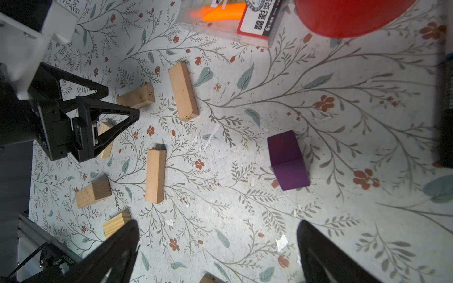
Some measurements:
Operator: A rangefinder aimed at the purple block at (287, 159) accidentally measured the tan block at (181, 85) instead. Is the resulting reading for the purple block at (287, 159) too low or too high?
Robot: Too high
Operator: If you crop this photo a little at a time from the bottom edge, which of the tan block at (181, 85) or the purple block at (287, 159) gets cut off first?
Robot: The purple block
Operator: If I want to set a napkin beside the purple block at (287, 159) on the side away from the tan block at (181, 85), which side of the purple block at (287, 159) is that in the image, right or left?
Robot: Right
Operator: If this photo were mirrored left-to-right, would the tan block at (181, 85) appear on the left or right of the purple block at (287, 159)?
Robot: Right
